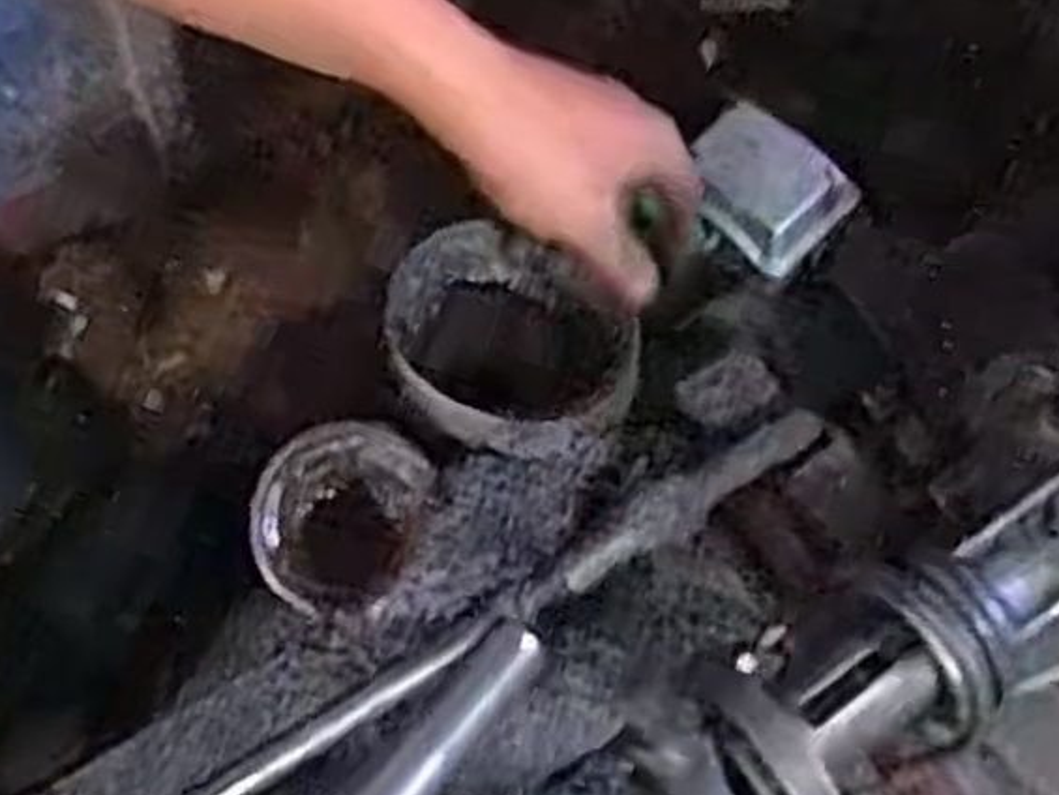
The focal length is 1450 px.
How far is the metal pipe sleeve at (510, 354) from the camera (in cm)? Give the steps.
Opposite edges: (381, 340), (640, 340)
Physical span ≈ 12.3 cm
Span in the image = 640 − 381 = 259 px
Distance = focal length × physical span / span in the image = 1450 × 12.3 / 259 = 68.9 cm
